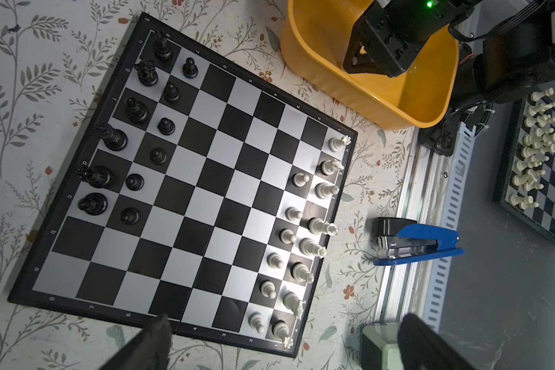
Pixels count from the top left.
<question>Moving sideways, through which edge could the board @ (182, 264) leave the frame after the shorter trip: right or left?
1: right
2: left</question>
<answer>2</answer>
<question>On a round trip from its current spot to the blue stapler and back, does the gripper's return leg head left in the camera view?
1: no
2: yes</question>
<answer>2</answer>
